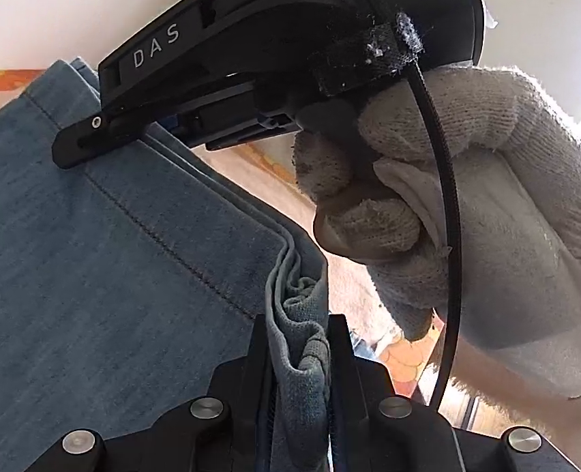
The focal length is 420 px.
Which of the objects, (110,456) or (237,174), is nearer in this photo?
(110,456)

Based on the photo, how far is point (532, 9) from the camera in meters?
1.111

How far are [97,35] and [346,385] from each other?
67.7cm

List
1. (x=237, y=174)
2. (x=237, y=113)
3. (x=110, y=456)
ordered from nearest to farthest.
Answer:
(x=110, y=456) → (x=237, y=113) → (x=237, y=174)

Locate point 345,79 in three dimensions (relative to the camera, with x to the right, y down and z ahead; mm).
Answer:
(14, -40, 103)

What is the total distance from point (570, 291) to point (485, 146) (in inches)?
2.23

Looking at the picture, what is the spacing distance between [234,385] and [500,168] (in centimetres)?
9.7

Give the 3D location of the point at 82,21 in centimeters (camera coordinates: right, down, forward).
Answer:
(-32.3, -32.4, 52.5)

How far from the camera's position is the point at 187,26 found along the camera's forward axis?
0.099 m

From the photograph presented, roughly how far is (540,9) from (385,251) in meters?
1.495

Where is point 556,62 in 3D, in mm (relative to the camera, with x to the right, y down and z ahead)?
(923, -593, 1148)

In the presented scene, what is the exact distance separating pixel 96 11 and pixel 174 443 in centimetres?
66.5

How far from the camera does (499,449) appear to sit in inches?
2.46

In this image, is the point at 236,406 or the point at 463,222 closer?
the point at 236,406

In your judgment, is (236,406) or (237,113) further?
(237,113)

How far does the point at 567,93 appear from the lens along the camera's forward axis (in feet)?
3.850

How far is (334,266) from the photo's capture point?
464mm

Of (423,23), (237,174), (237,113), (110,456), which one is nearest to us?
(110,456)

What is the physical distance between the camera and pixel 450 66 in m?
0.110

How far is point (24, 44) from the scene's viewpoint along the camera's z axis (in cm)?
47.0

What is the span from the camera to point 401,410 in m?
0.073

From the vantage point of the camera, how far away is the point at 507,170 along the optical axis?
0.380ft
